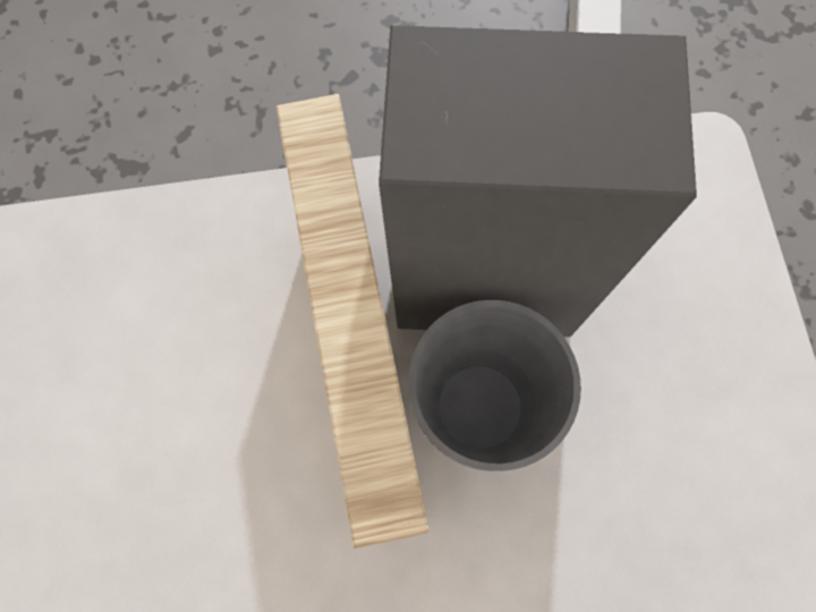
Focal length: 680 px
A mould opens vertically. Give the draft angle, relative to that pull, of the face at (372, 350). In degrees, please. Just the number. 90
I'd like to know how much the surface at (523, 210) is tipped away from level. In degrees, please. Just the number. 90
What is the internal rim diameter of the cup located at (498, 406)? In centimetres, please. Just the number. 5
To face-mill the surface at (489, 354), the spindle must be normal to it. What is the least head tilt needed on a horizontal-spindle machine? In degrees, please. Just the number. 13
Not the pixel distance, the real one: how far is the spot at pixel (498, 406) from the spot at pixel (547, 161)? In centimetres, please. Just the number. 14
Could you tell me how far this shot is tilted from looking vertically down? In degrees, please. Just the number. 16
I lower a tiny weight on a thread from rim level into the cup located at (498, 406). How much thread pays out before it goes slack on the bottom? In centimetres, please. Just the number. 6
